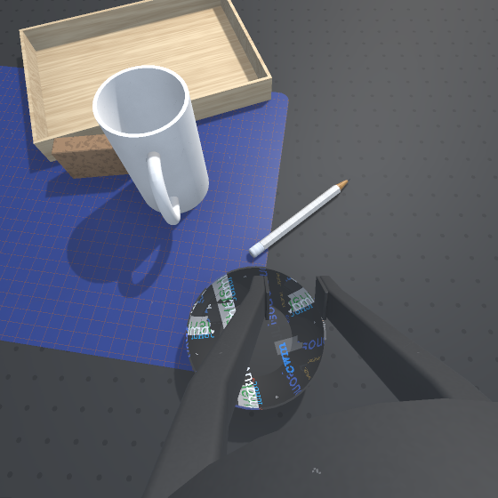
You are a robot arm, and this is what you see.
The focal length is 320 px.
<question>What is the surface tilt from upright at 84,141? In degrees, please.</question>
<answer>90</answer>
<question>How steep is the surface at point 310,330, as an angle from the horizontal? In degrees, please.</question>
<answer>53</answer>
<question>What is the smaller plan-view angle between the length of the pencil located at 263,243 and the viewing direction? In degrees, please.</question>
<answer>53</answer>
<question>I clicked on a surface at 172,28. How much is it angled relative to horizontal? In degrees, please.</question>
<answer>0</answer>
